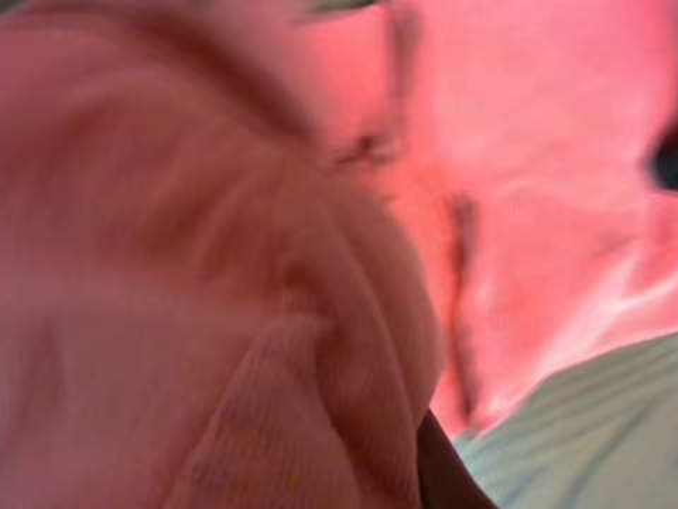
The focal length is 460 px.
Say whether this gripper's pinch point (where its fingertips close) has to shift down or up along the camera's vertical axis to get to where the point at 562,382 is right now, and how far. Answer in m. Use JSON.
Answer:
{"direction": "down", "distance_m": 0.033}

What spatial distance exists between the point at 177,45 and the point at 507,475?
9.69 inches

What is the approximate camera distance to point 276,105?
0.617 ft

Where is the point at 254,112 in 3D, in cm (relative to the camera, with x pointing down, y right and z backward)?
(-5.6, -3.3, -18.5)

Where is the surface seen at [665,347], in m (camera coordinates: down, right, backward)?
(0.053, 0.186, -0.244)

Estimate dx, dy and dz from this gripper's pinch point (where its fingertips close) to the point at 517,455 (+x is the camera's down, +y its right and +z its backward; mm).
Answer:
(69, 84, -131)

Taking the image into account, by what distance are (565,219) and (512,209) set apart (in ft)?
0.099

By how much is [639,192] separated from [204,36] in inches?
8.56

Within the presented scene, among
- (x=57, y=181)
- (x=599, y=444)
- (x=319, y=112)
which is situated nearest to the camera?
(x=57, y=181)

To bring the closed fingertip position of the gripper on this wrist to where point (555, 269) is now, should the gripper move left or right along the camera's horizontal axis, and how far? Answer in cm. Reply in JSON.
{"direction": "right", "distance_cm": 9.7}

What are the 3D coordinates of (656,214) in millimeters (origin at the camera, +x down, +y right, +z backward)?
(-21, 168, -228)

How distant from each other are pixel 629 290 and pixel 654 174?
0.197 feet

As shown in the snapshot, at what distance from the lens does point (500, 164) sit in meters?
0.206

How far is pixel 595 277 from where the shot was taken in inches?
8.49

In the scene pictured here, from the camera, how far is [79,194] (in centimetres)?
16.5

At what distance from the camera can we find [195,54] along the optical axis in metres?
0.181

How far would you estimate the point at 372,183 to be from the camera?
0.196 meters

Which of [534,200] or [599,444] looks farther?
[599,444]

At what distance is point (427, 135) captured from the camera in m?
0.201

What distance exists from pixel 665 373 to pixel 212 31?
28.9 centimetres

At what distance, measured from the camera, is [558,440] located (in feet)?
0.757

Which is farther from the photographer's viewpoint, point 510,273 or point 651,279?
point 651,279

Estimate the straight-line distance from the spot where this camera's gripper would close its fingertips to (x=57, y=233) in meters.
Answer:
0.128

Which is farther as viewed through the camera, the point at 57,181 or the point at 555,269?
the point at 555,269

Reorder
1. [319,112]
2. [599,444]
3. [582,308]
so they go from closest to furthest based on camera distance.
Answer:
1. [319,112]
2. [582,308]
3. [599,444]

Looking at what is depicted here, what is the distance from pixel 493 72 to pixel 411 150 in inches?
2.20

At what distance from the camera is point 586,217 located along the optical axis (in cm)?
21.6
